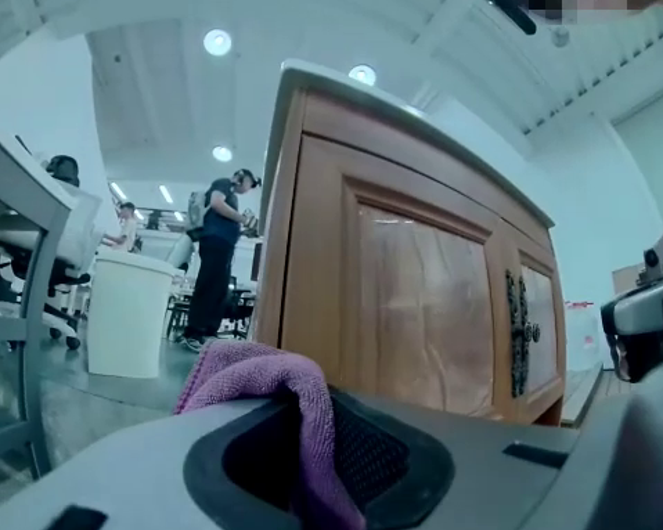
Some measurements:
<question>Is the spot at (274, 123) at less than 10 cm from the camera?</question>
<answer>No</answer>
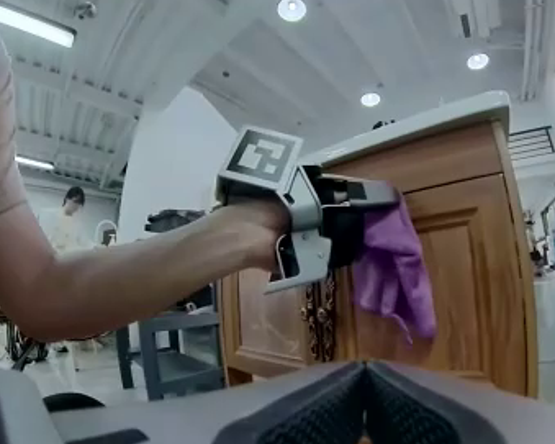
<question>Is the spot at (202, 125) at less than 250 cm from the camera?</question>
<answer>No</answer>
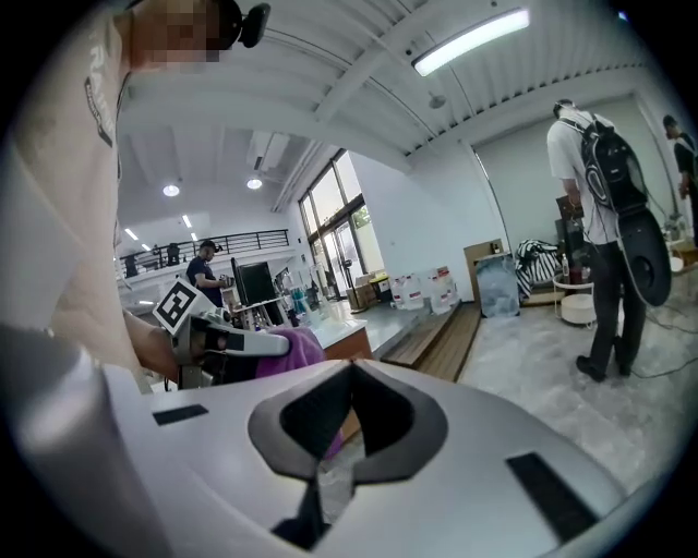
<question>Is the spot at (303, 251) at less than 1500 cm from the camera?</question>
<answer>Yes</answer>
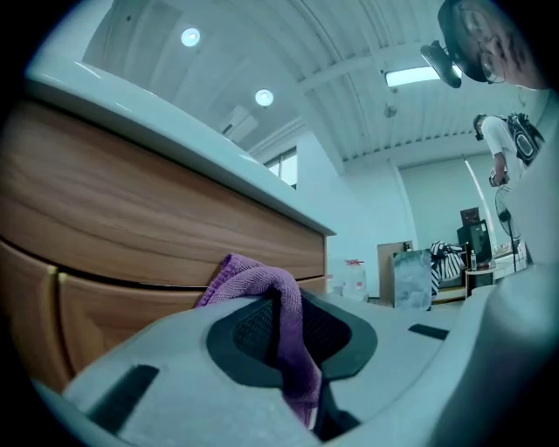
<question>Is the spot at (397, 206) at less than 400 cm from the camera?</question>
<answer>Yes</answer>
